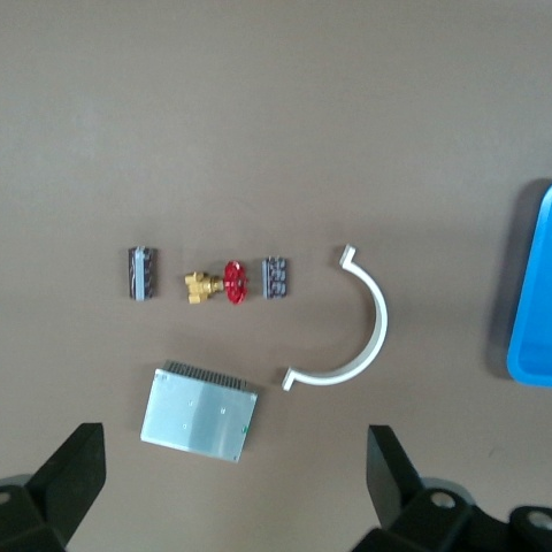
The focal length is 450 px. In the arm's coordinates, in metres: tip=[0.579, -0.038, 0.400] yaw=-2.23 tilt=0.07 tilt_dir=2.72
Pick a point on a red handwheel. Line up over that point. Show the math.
Red handwheel: pixel (235, 278)
Going straight down, the gripper lands at: (250, 279)
Offset right in the image ≈ -0.017 m
Offset up in the image ≈ 0.007 m
Image right, in the arm's axes = (cos(yaw), sin(yaw)) = (cos(-2.23), sin(-2.23)) = (-0.612, -0.790)
Image up, in the arm's axes = (-sin(yaw), cos(yaw)) = (0.790, -0.612)
Move = offset right * image right + offset up * image up = -0.017 * (-0.612, -0.790) + 0.007 * (0.790, -0.612) = (0.016, 0.009) m
Goal = tip + move = (0.579, -0.038) + (0.016, 0.009) = (0.595, -0.029) m
Distance to move = sqrt(0.016^2 + 0.009^2) = 0.018 m
Lined up before moving (within 0.02 m)? 0.018 < 0.02, so yes
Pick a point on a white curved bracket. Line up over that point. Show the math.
White curved bracket: pixel (355, 367)
Going straight down, the gripper lands at: (250, 279)
Offset right in the image ≈ 0.132 m
Offset up in the image ≈ -0.112 m
Image right, in the arm's axes = (cos(yaw), sin(yaw)) = (cos(-2.23), sin(-2.23)) = (-0.612, -0.790)
Image up, in the arm's axes = (-sin(yaw), cos(yaw)) = (0.790, -0.612)
Move = offset right * image right + offset up * image up = 0.132 * (-0.612, -0.790) + (-0.112) * (0.790, -0.612) = (-0.169, -0.036) m
Goal = tip + move = (0.579, -0.038) + (-0.169, -0.036) = (0.410, -0.074) m
Distance to move = sqrt((-0.169)^2 + (-0.036)^2) = 0.173 m
Lined up before moving (within 0.02 m)? 0.173 >= 0.02, so no
